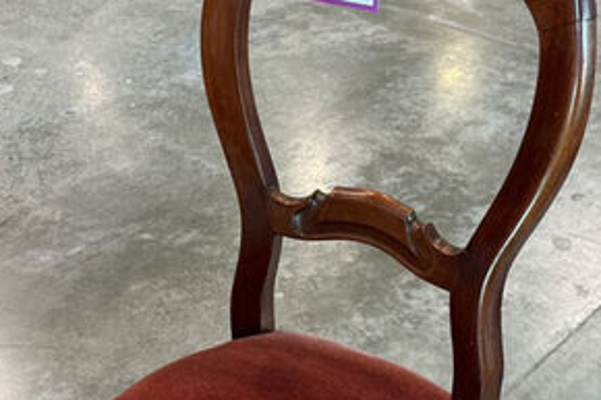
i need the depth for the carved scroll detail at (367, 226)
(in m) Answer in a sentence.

From the viewpoint of this photo, the carved scroll detail at (367, 226) is 1.511 metres away.

